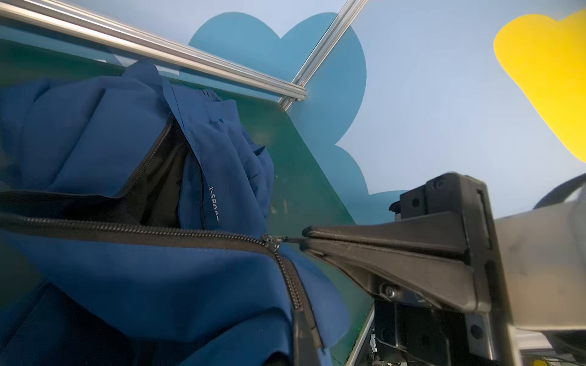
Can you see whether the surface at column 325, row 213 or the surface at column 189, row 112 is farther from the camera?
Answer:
surface at column 325, row 213
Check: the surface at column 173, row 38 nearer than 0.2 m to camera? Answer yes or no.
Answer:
no
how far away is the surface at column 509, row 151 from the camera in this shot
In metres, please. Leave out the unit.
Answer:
0.469
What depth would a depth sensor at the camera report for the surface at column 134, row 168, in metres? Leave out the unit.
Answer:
0.253
